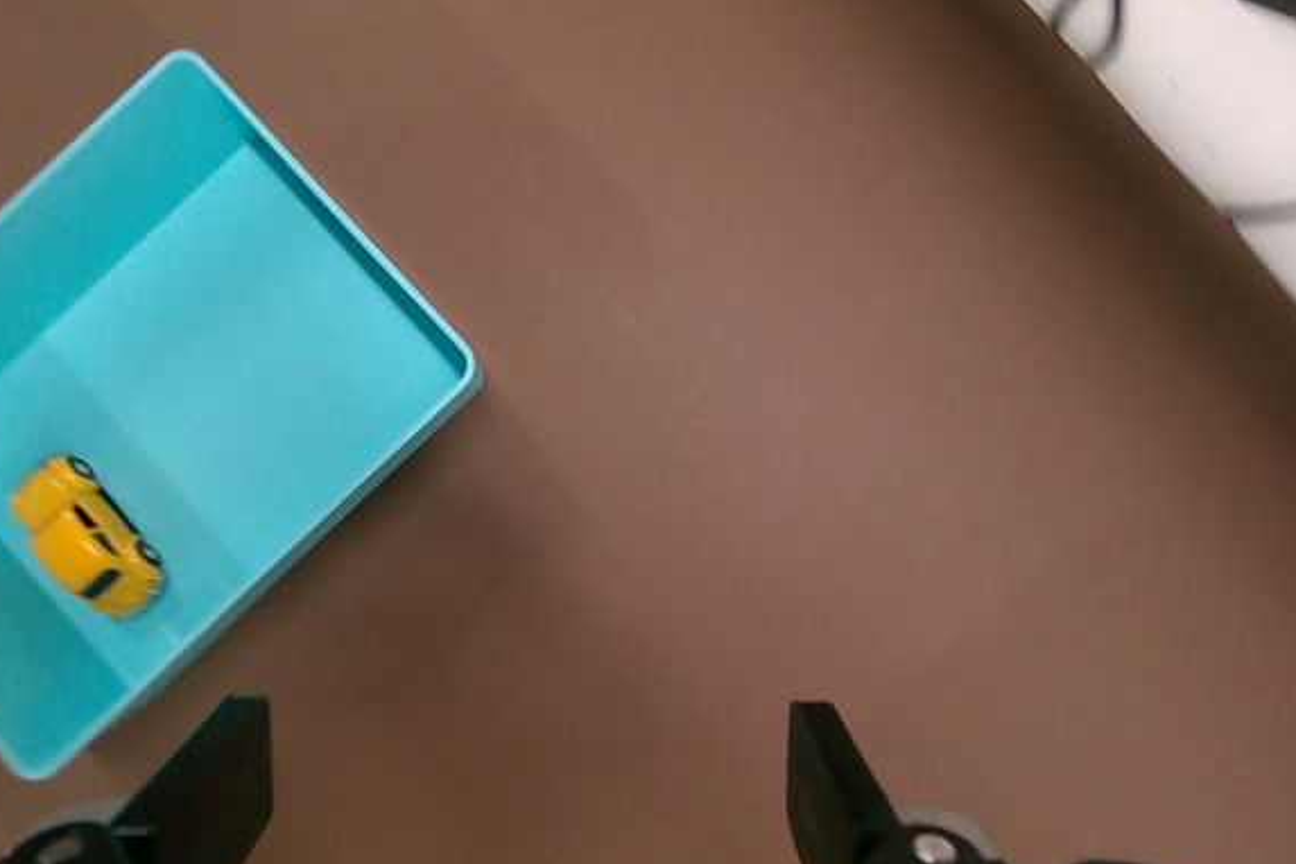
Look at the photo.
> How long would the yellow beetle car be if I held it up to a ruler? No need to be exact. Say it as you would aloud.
eleven centimetres
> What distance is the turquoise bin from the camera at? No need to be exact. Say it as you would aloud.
fifty-six centimetres
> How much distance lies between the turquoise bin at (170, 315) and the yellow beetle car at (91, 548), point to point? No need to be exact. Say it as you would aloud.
fifteen centimetres
